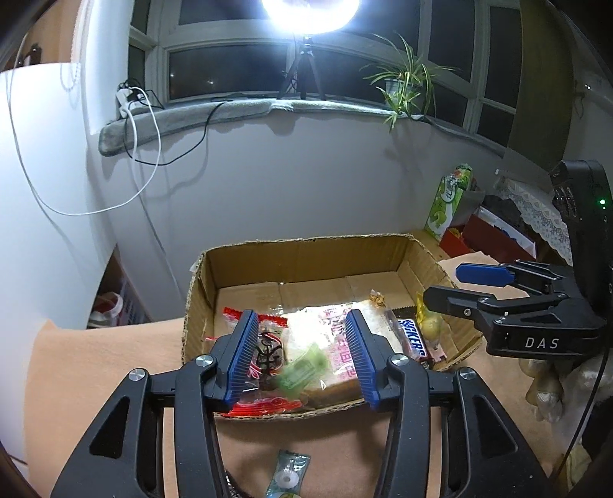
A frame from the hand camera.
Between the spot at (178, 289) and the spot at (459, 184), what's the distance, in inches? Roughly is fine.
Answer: Around 42 inches
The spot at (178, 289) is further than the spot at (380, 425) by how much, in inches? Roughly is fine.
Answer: Around 21 inches
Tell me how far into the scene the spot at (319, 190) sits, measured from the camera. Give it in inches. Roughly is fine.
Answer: Around 26 inches
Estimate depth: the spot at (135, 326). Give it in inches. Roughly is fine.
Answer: Around 9 inches
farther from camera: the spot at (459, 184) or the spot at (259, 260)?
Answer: The spot at (459, 184)
